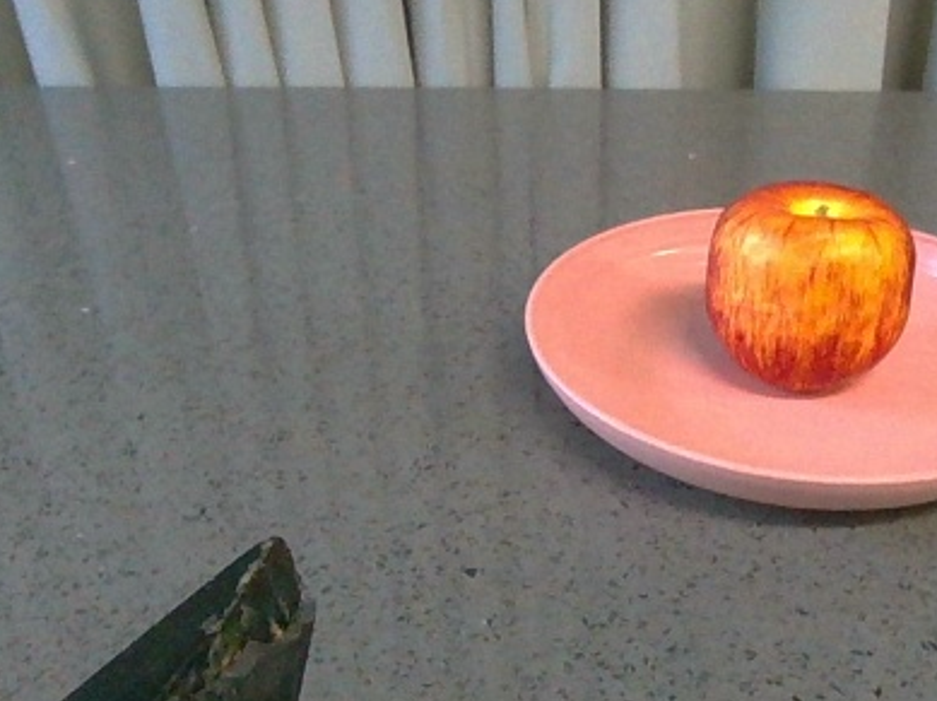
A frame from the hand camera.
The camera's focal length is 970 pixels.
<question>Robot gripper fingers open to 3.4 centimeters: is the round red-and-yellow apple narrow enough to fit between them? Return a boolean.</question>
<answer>False</answer>
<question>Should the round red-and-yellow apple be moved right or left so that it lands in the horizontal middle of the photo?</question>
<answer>left</answer>
